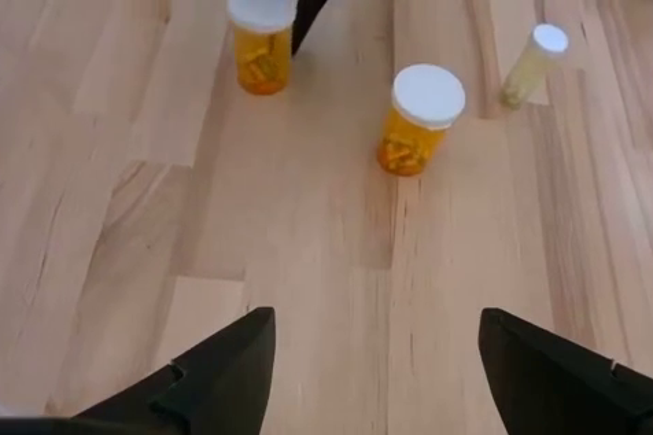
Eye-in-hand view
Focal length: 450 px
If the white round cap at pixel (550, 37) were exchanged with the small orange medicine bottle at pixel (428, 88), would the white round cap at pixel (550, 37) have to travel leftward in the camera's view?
yes
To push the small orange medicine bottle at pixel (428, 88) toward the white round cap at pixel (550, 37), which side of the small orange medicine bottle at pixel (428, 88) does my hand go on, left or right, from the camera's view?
left
